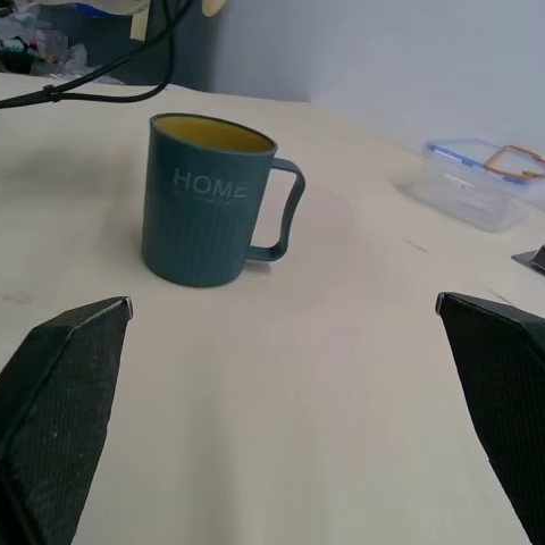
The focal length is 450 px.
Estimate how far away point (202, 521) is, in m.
0.160
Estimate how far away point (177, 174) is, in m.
0.242
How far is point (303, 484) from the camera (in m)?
0.183
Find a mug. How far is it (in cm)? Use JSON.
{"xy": [210, 164], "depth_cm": 23.7}
